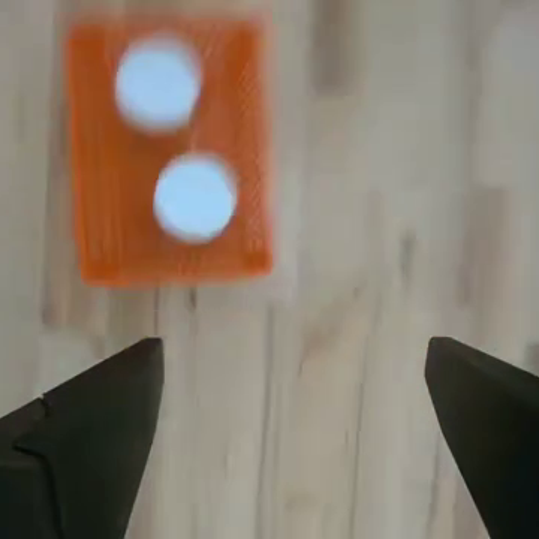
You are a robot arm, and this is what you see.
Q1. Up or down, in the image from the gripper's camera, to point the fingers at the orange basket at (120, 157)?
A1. Up

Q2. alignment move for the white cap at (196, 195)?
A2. Left 3.9 centimeters, up 0.2 centimeters

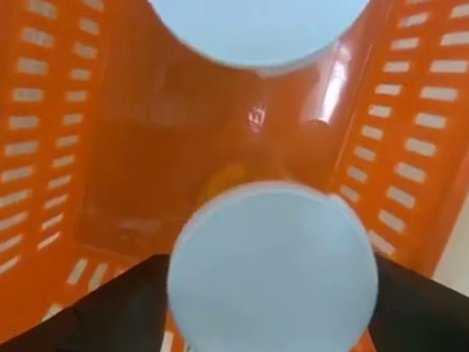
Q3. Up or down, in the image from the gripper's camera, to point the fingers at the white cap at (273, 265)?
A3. Up

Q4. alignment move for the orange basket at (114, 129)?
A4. Left 4.9 centimeters, up 2.6 centimeters

